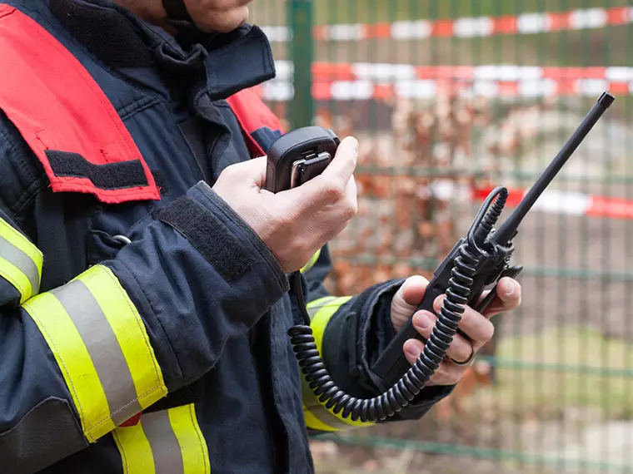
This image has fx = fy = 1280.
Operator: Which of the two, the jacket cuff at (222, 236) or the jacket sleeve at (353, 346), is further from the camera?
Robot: the jacket sleeve
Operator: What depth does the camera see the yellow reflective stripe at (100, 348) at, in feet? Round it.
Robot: about 4 feet
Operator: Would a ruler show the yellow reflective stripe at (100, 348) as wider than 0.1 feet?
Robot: yes
